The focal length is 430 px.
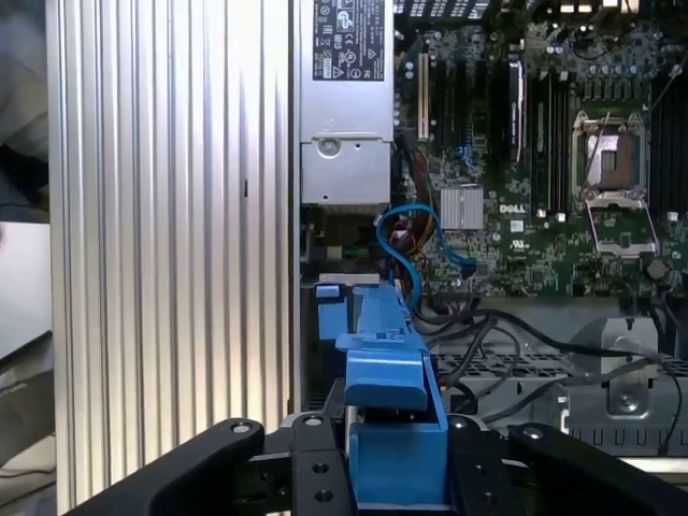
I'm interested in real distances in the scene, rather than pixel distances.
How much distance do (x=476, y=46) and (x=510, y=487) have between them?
45.4 cm

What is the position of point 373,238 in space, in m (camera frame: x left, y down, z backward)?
(-0.030, -0.025, -0.421)

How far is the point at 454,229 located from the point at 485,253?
42mm

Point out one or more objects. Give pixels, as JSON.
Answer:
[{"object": "blue cable", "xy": [400, 258]}]

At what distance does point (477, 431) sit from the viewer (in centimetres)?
11.6

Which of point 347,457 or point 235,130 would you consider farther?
point 235,130

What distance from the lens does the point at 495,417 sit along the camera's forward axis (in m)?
0.37

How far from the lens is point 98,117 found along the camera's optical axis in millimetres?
467

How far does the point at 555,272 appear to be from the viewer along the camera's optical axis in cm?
45.0

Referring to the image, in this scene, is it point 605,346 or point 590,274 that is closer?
point 605,346

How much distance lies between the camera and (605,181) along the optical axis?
44.3 cm

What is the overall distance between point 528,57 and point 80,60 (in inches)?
18.96

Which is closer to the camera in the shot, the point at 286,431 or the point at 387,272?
the point at 286,431

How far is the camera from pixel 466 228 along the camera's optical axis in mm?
441

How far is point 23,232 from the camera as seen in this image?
54.6cm

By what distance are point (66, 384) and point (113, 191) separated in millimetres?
222

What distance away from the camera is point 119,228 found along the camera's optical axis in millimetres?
468

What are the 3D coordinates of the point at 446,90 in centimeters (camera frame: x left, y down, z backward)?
(-10.7, -17.9, -43.8)
